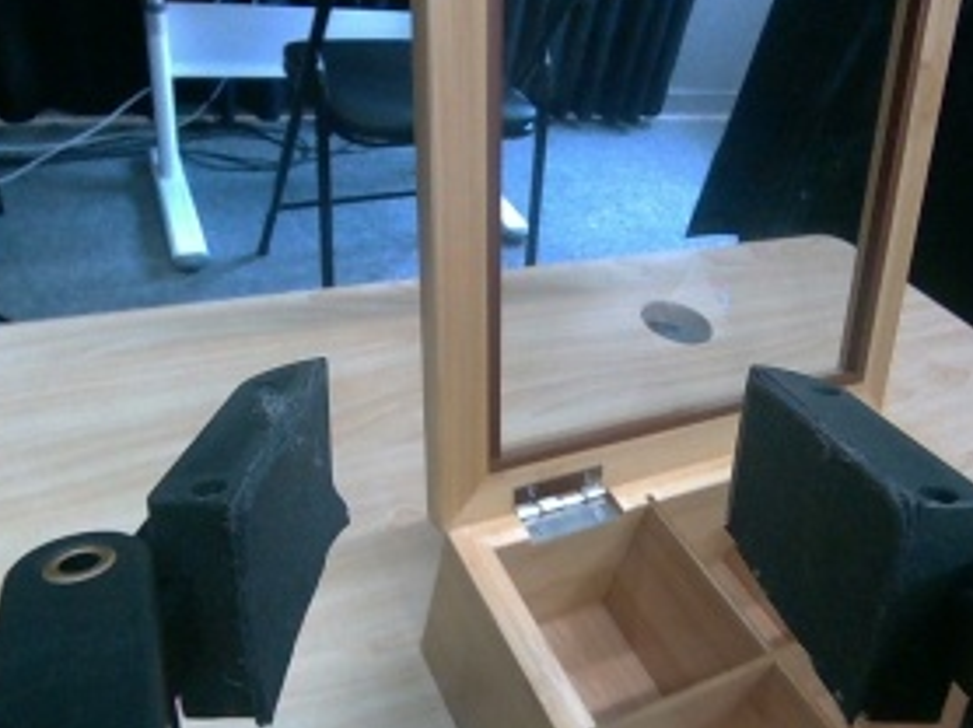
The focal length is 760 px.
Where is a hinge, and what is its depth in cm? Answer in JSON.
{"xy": [565, 505], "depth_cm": 27.7}
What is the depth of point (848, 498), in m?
0.080
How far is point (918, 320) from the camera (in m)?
0.576
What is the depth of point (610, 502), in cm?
28.3
